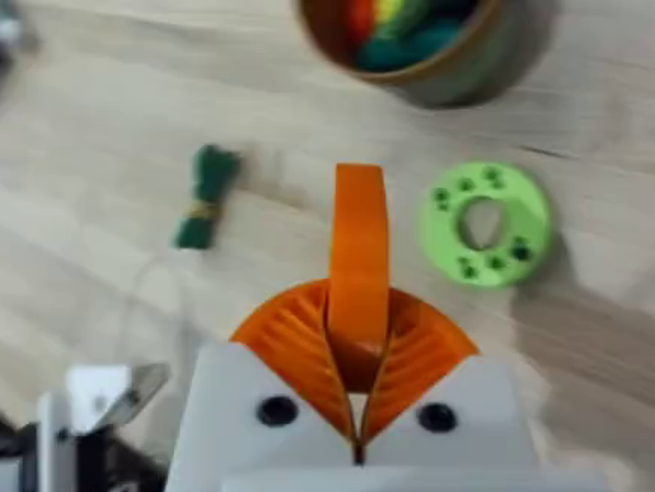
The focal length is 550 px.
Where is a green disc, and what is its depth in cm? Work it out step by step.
Location: (496, 265)
Endpoints: (421, 224), (551, 224)
Size in pixels = 551 - 421 = 130 px
Physical size ≈ 8.7 cm
Distance = focal length × physical size / size in pixels = 550 × 8.7 / 130 = 36.8 cm
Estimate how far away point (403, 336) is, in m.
0.149
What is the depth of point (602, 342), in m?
0.356
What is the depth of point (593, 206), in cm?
36.2
